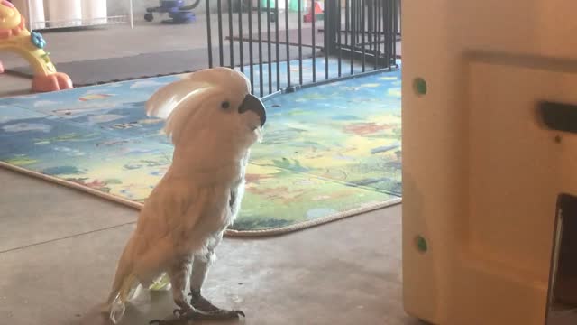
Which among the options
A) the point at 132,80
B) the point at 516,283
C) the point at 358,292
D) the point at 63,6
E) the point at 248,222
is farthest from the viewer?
the point at 63,6

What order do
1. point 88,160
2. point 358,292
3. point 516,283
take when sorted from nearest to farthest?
point 516,283, point 358,292, point 88,160

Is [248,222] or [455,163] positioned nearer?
[455,163]

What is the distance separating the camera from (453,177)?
4.27 feet

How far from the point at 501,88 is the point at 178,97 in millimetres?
541

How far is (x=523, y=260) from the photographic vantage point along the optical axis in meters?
1.26

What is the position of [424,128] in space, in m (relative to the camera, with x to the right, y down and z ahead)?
(0.21, -0.05, 1.32)

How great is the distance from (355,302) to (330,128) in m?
1.59

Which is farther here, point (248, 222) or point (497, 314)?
point (248, 222)

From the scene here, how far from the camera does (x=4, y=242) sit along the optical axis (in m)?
1.87

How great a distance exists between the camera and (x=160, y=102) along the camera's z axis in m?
1.43

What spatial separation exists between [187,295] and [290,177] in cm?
91

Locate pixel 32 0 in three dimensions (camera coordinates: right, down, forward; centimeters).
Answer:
(-191, -120, 621)

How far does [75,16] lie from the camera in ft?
21.8

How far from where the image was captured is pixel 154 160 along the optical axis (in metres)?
2.59

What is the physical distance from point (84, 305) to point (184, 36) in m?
4.77

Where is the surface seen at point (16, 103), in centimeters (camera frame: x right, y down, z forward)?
(-117, -25, 360)

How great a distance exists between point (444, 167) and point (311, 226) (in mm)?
673

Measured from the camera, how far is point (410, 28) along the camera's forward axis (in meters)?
1.31

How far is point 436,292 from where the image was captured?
1354 millimetres

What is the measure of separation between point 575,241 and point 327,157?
1476mm

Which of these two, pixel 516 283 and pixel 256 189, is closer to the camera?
pixel 516 283

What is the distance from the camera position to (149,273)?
1.40 meters
